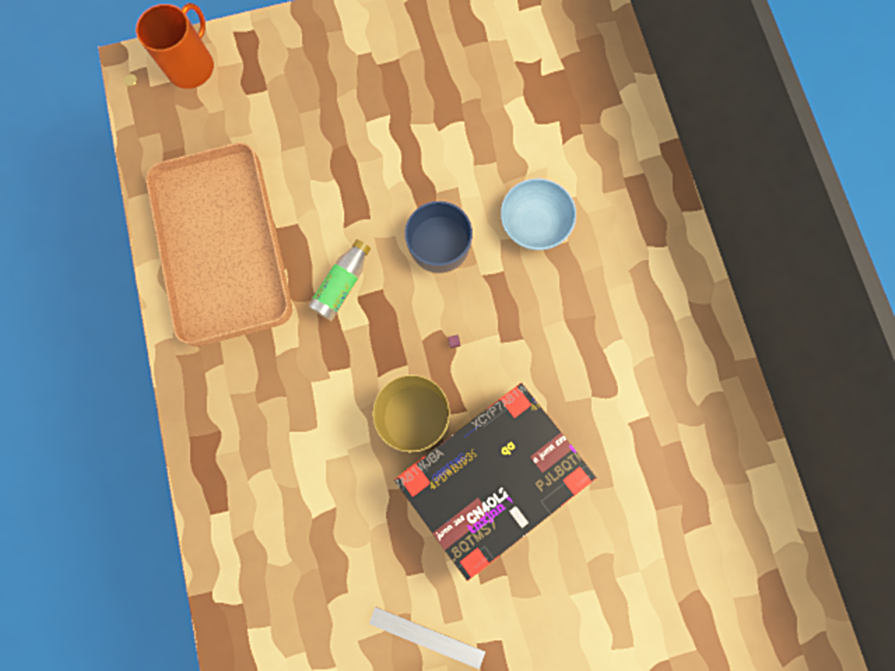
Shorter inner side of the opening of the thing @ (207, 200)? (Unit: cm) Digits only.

18.7

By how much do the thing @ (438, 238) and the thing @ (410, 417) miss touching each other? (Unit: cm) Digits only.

18.9

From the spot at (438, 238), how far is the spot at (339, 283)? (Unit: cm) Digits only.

19.0

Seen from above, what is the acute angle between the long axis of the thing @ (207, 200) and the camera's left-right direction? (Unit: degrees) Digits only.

75

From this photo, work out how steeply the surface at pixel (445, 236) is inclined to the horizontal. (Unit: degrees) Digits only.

0

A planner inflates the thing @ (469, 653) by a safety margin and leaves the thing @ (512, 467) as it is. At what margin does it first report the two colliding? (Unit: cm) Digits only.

10.2

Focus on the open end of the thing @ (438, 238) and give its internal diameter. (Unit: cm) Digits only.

10.5

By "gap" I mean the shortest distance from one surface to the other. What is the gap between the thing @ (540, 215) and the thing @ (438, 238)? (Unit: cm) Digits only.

5.2

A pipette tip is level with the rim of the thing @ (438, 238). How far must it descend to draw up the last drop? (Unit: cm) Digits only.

5.3

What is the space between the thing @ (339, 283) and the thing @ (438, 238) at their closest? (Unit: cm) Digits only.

6.2

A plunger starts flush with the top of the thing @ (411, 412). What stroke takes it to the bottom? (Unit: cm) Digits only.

10.6

